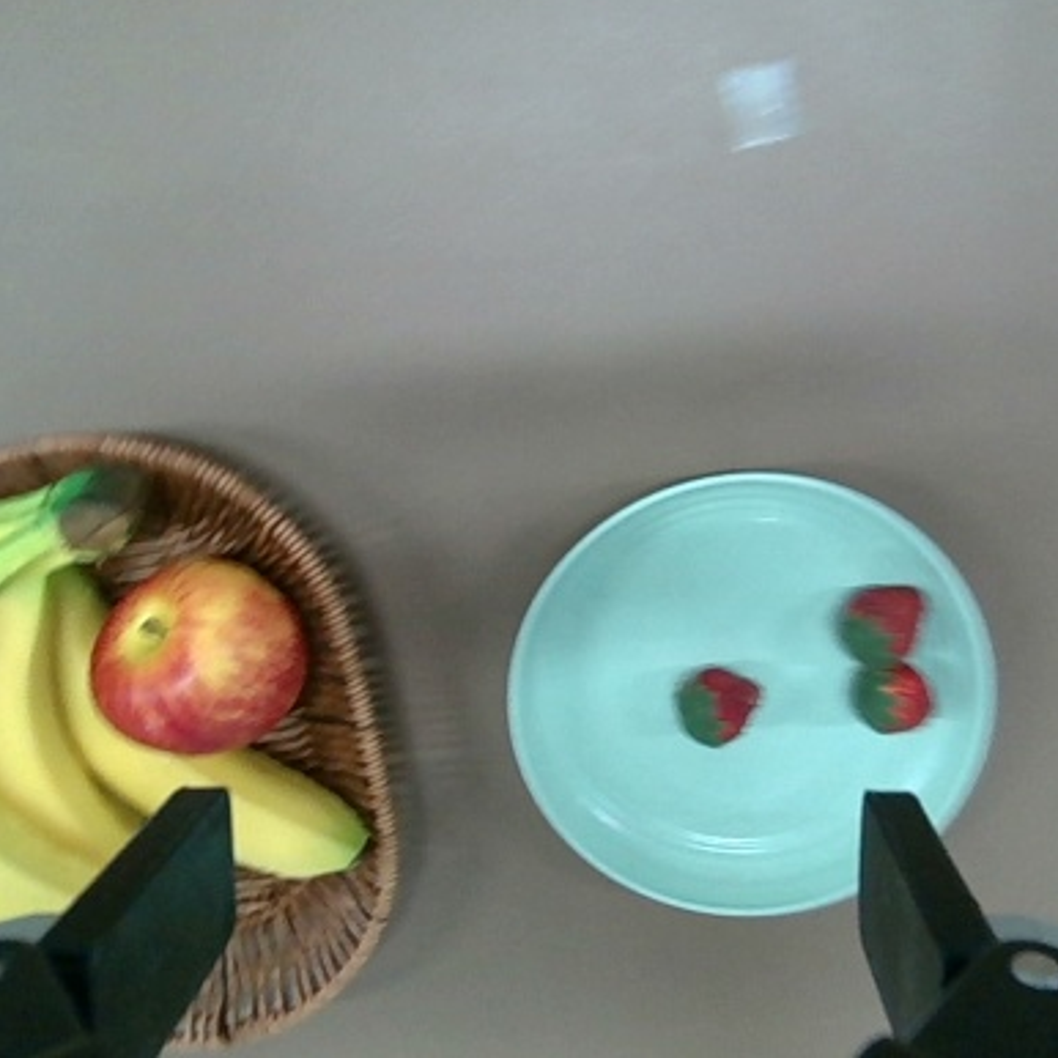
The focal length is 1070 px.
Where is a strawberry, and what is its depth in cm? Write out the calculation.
Pixel: (714, 700)
Edges: (681, 688), (747, 722)
Apparent span = sqrt((747 - 681)**2 + (722 - 688)**2) = 74 px
Actual span ~ 3.1 cm
Distance from the camera = focal length * actual span / apparent span = 1070 * 3.1 / 74 = 44.8 cm
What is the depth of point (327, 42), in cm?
41.2
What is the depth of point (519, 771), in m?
0.474
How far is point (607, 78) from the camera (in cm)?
41.2
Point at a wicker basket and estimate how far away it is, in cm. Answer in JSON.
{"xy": [308, 936], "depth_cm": 47.2}
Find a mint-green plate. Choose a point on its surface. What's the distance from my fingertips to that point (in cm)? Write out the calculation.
Where the fingertips would meet: pixel (550, 813), depth ~ 16.4 cm
Mint-green plate: pixel (733, 571), depth ~ 44.8 cm
Forward = object depth - fingertip depth = 44.8 - 16.4 = 28.4 cm
Right of the fingertips ~ 5.9 cm
Down from the fingertips ~ 0.5 cm
Straight-line distance = sqrt(forward**2 + right**2 + down**2) = sqrt(28.4**2 + 5.9**2 + 0.5**2) = 29.0 cm
